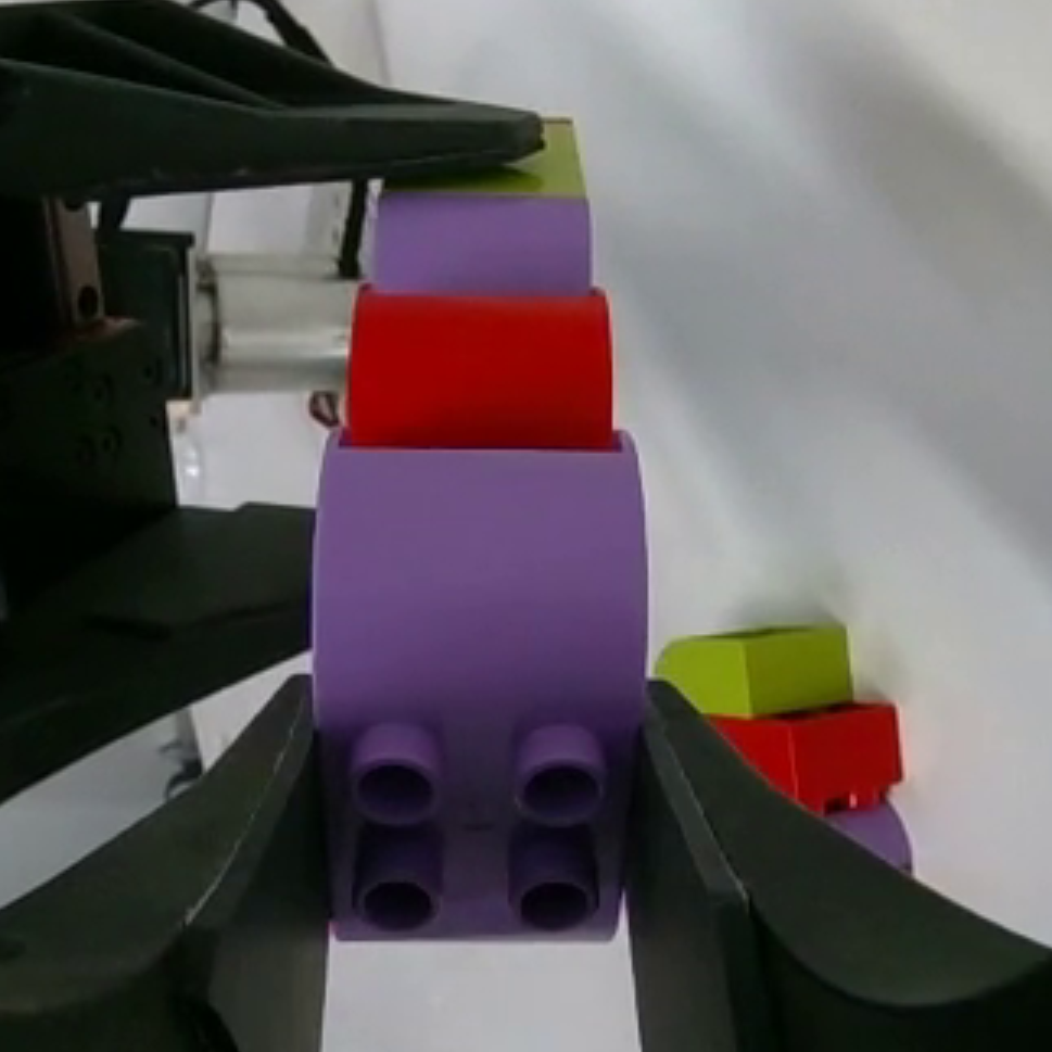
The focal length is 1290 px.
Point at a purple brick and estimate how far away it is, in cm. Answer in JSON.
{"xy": [477, 571], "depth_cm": 12.4}
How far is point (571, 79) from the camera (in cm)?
43.0
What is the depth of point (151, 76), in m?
0.195
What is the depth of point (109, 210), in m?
0.543
